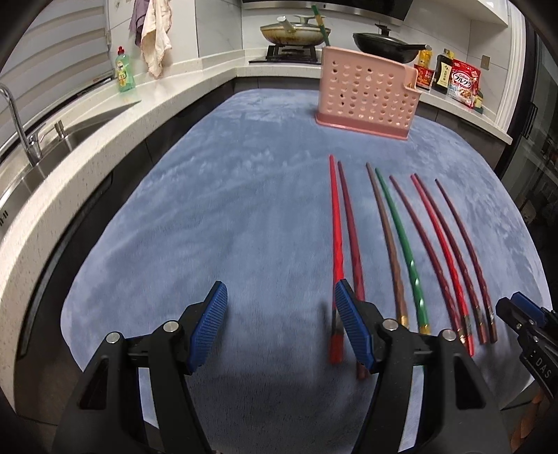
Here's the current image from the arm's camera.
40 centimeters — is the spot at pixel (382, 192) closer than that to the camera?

Yes.

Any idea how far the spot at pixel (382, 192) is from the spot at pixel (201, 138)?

Roughly 28.0 centimeters.

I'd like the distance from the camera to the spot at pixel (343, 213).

20.4 centimeters from the camera.

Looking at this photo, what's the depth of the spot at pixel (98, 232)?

Close to 21.7 centimeters.

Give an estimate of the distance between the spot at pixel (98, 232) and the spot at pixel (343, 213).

About 31.3 centimeters apart.

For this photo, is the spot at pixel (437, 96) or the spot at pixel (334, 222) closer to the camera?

The spot at pixel (334, 222).

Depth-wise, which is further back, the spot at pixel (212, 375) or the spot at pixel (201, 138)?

The spot at pixel (201, 138) is the more distant one.

